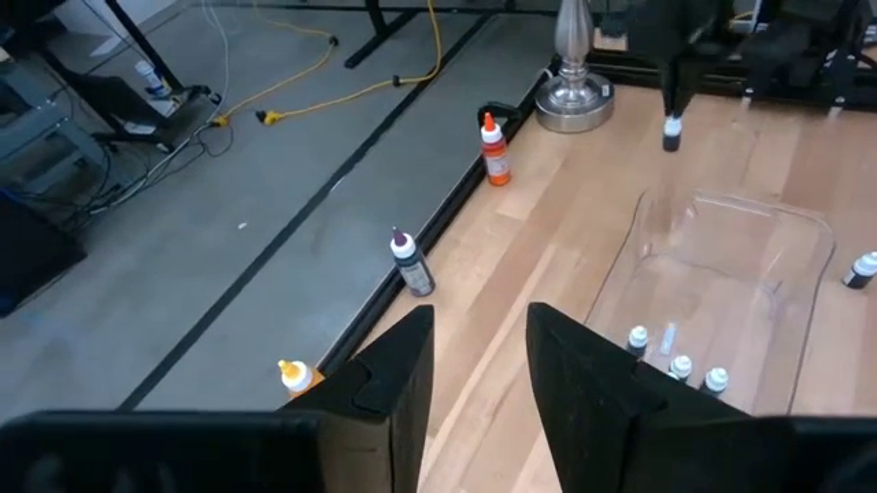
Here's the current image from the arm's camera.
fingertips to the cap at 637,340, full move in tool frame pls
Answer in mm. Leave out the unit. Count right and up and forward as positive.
[190, -187, 301]
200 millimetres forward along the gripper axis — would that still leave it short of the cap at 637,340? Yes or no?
Yes.
